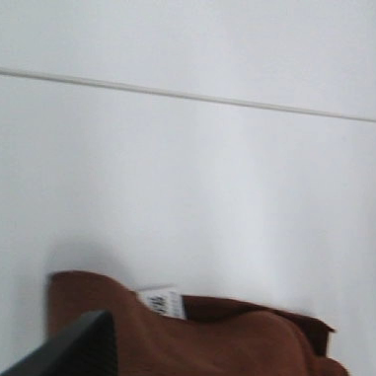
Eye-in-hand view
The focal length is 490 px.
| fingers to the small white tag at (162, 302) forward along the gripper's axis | 132 millimetres |
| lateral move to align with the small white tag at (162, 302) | left: 52 millimetres |
